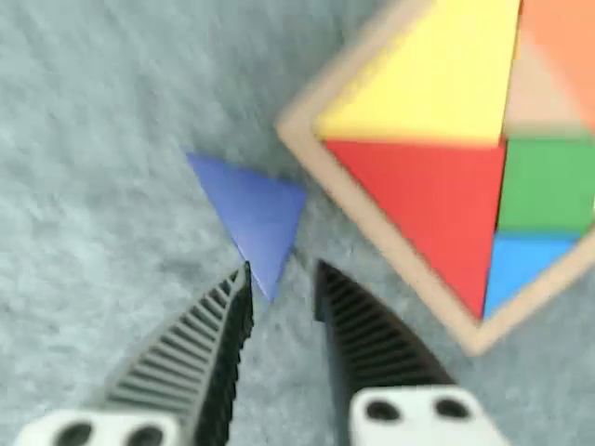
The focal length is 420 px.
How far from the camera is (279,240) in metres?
0.165

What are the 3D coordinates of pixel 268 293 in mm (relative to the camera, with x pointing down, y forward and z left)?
(28, 170, 11)

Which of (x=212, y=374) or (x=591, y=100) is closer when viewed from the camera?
(x=212, y=374)

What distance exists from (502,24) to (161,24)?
0.120 m

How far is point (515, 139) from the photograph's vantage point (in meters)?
0.153

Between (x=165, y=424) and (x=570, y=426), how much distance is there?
0.198 m

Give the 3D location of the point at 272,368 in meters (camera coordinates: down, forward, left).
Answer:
(0.063, 0.184, 0.010)

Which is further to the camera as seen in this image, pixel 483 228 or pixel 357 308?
pixel 483 228

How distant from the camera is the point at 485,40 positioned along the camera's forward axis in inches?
5.69

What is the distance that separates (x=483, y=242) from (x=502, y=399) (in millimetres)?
77

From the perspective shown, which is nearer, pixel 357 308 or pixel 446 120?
pixel 357 308

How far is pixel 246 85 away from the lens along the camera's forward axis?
15.9 cm

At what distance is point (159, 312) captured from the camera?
17.8cm

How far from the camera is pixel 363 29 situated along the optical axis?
0.153m

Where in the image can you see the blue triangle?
(252,209)

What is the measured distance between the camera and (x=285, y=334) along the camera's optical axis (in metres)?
0.180

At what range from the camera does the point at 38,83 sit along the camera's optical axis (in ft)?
0.521

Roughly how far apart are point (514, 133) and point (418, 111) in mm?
36
